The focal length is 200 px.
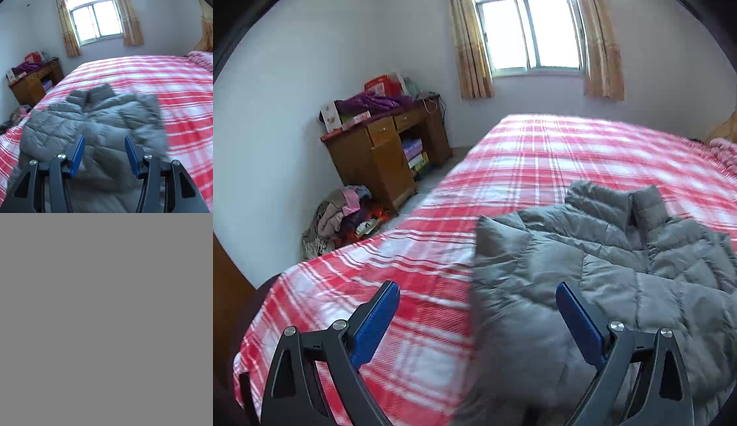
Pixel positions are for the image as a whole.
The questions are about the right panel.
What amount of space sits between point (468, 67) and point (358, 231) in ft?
5.913

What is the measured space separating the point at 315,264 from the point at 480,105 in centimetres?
208.0

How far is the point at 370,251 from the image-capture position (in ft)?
1.196

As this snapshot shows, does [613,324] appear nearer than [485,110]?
Yes

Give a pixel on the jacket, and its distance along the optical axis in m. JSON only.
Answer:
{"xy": [622, 272], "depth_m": 0.174}

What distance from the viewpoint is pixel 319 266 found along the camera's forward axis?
0.343 m

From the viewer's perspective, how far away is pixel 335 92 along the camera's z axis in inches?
47.04

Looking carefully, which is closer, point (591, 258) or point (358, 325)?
point (358, 325)

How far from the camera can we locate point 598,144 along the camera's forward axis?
0.603 metres

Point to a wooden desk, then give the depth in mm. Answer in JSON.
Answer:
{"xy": [380, 157], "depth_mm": 1305}

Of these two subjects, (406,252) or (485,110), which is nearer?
(406,252)

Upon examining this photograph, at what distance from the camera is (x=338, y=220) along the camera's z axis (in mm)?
1235

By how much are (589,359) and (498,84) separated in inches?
86.81

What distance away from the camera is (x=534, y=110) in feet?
5.737

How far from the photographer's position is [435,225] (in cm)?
37.9

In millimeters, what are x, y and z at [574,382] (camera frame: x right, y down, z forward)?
(82, 132, 118)

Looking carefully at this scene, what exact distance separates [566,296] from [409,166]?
6.127 ft

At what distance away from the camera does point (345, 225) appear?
1296mm

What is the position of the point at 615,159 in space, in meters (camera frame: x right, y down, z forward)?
(0.429, -0.204, 0.492)
